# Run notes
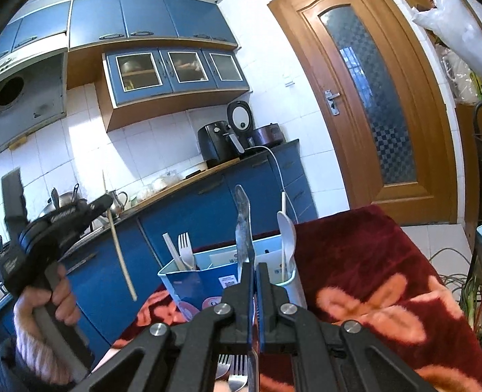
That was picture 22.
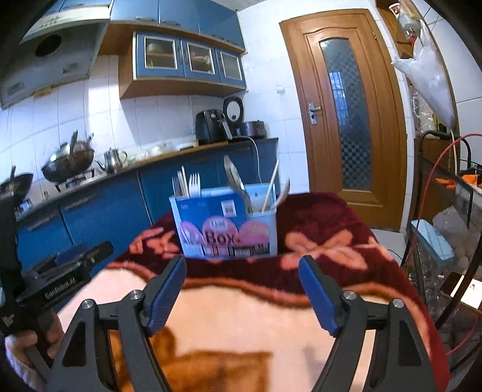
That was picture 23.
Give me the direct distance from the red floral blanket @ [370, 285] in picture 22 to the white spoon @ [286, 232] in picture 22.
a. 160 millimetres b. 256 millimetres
a.
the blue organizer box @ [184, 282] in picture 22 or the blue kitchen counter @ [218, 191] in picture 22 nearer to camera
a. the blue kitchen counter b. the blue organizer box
b.
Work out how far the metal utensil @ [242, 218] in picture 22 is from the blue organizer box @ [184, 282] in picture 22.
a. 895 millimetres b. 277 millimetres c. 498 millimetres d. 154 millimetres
d.
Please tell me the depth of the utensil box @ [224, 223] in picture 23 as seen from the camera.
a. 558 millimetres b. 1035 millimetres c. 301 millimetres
c.
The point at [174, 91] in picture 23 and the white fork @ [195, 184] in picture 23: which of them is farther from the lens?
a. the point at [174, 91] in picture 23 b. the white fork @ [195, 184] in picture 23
a.
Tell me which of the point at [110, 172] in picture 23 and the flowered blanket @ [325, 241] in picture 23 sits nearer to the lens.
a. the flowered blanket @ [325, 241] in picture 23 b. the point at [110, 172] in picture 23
a.
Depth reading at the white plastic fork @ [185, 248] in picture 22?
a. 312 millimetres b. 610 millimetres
a.
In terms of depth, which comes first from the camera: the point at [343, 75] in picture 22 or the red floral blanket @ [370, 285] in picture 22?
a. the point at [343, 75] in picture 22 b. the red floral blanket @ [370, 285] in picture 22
b.
